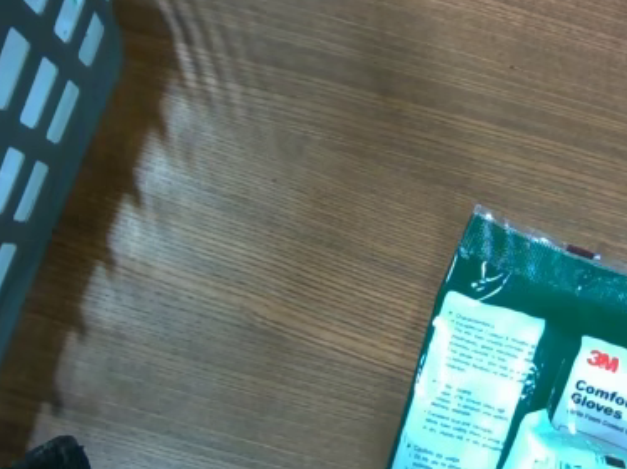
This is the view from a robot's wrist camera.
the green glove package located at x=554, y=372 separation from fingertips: 19.8cm
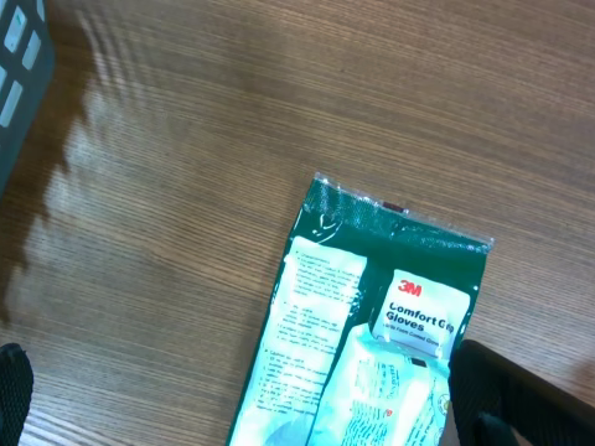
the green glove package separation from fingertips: 19.8cm
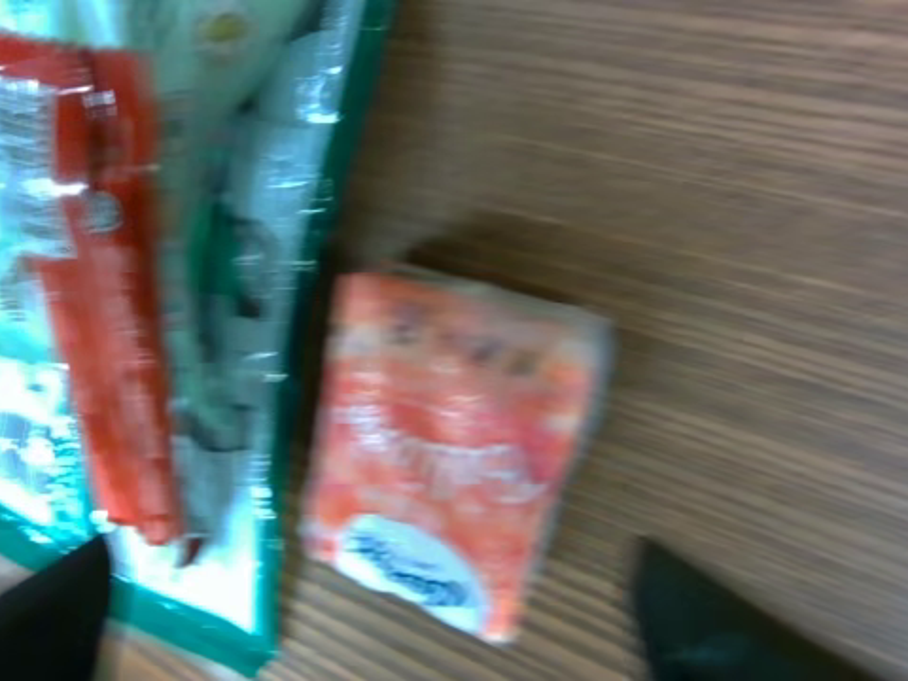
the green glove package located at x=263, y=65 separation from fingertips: 10.1cm
